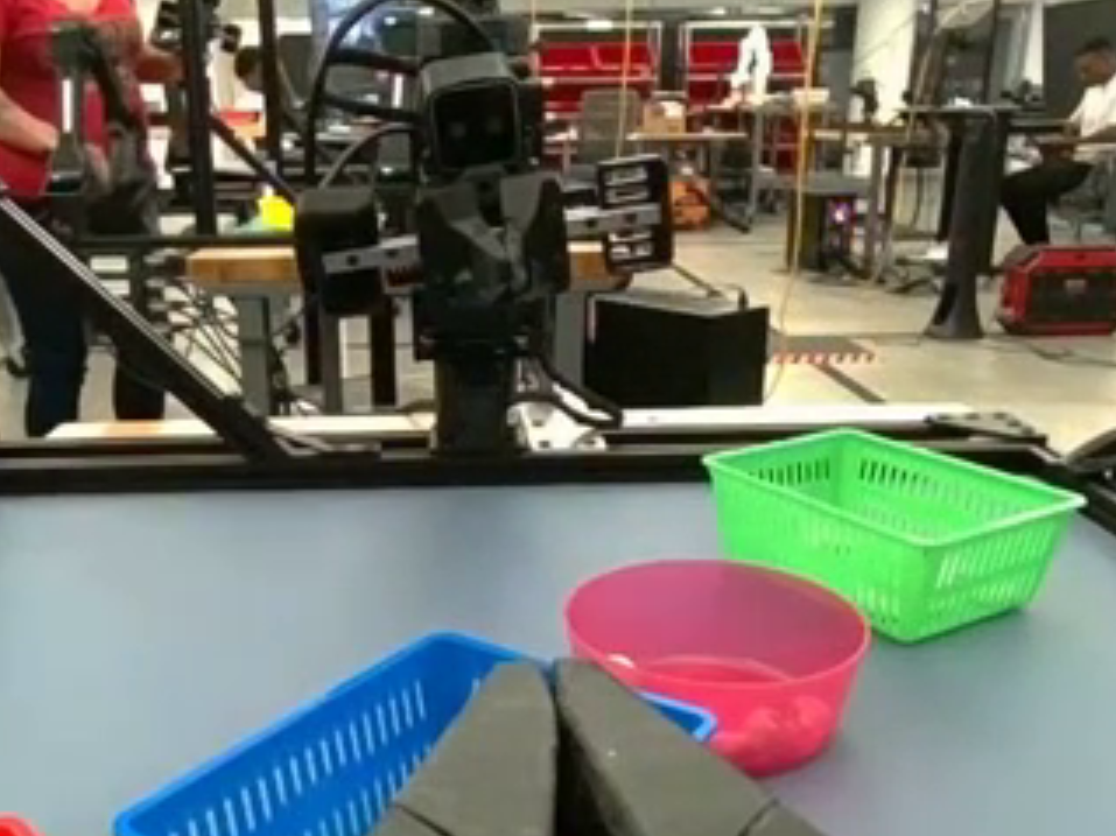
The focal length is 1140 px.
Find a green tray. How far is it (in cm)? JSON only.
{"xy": [893, 547], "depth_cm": 50.2}
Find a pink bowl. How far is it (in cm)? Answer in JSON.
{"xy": [722, 634], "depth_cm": 50.3}
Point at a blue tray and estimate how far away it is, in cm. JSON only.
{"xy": [264, 820], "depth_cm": 35.1}
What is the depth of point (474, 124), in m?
0.561
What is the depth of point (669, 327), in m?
2.414
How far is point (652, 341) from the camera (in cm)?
244.1
